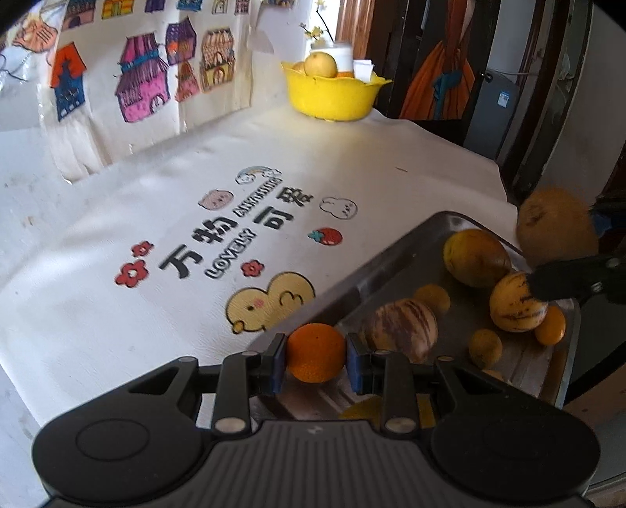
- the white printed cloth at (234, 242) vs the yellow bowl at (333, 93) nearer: The white printed cloth.
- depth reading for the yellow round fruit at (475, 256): 8in.
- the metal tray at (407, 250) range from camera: 10in.
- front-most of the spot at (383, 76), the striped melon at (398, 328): The striped melon at (398, 328).
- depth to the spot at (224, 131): 17in.
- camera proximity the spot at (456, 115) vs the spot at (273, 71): The spot at (273, 71).
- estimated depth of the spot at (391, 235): 11in.
